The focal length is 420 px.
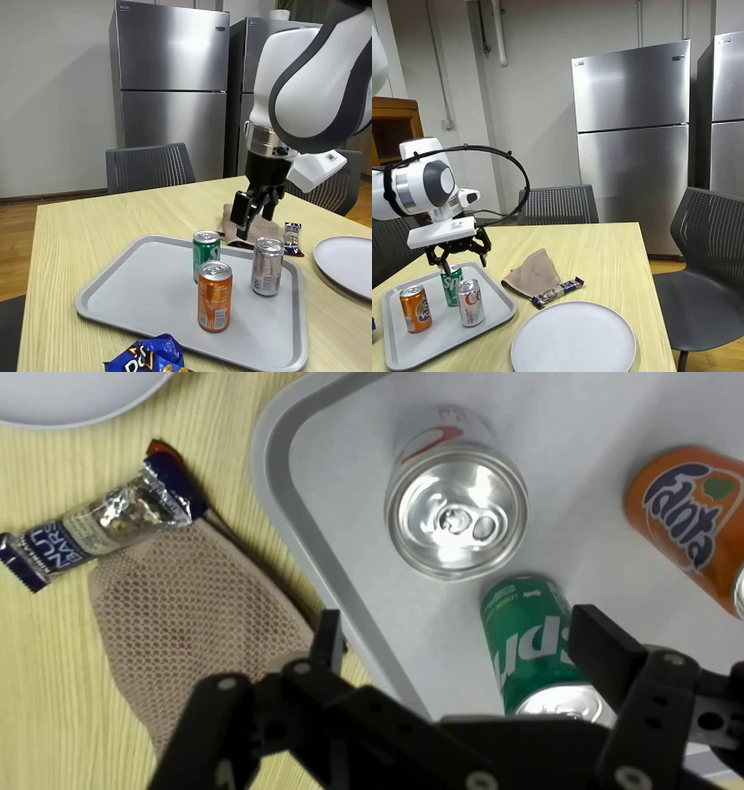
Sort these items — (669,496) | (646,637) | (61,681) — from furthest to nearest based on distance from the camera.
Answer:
(61,681) > (646,637) > (669,496)

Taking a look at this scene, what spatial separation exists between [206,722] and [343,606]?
0.674 feet

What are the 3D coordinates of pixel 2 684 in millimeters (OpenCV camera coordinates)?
(-341, 99, 388)

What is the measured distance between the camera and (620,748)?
7.5 centimetres

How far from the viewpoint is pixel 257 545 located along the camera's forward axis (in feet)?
0.973

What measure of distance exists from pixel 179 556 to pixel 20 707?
0.885 feet

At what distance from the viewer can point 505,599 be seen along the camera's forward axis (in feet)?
0.878

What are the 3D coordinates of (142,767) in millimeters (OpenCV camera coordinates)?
(-238, 195, 432)

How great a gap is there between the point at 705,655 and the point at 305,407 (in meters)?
0.326

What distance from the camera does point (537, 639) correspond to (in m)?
0.226

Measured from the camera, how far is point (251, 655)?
0.293 m

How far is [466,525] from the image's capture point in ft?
0.520

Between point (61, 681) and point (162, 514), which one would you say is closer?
point (162, 514)

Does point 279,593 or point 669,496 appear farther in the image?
point 279,593

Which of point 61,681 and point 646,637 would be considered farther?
point 61,681

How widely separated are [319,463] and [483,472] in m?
0.138

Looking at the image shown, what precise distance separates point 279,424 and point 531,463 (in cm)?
14.8

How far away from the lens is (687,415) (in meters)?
0.232

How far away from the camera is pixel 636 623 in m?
0.300

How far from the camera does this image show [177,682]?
0.308 m

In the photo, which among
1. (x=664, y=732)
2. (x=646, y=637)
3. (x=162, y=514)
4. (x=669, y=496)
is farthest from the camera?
(x=646, y=637)

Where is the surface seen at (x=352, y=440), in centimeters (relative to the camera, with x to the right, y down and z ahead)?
(-1.4, -8.1, 25.3)

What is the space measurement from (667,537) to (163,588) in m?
0.310
